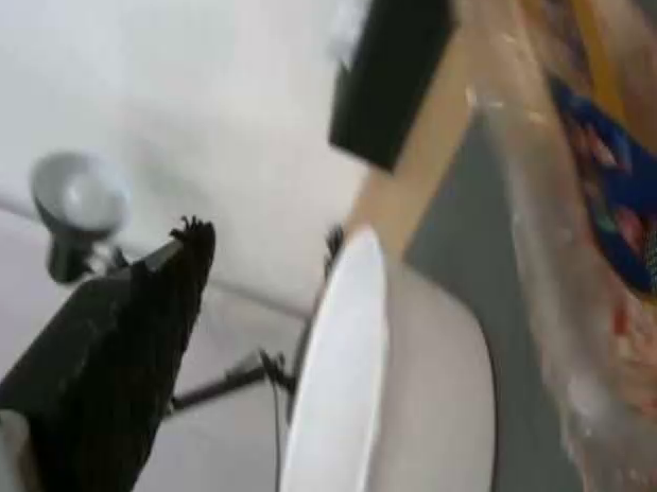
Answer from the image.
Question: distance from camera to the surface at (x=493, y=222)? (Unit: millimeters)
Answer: 385 mm

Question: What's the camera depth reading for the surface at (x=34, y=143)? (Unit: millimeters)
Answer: 911 mm

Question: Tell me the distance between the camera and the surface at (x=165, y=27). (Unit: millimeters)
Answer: 795 mm

